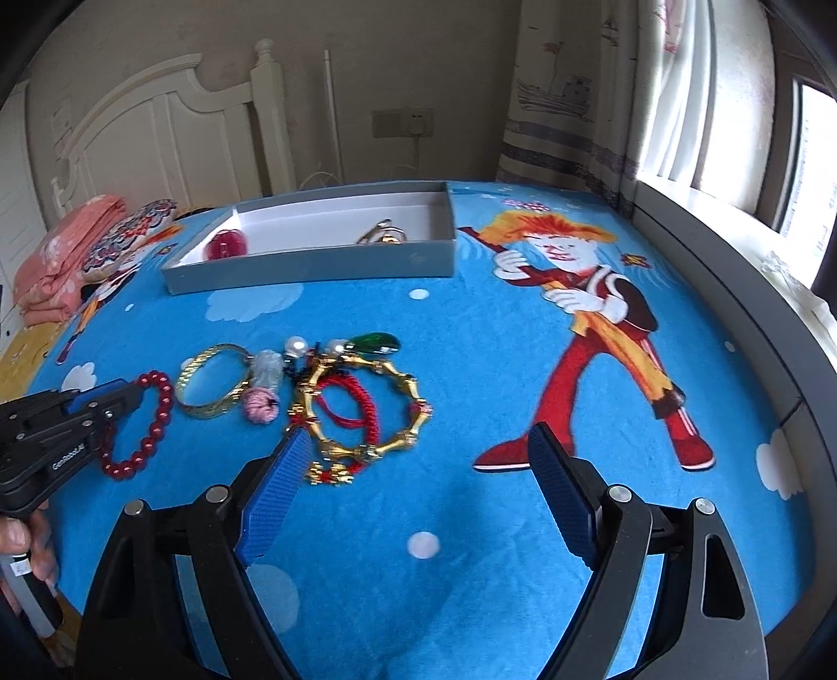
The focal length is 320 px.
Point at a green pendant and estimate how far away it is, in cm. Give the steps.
Pixel: (370, 343)
Endpoints: (346, 343), (400, 343)
Size in pixels = 400 - 346 = 54 px
Actual size ≈ 3.3 cm
Depth = focal length · actual size / size in pixels = 320 · 3.3 / 54 = 19.6 cm
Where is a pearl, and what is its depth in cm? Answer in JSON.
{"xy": [294, 346], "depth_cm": 18.9}
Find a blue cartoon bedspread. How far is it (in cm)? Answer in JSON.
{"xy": [437, 565], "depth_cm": 10.9}
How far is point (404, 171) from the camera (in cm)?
87.6
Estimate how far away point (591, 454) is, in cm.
14.0
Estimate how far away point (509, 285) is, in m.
0.24
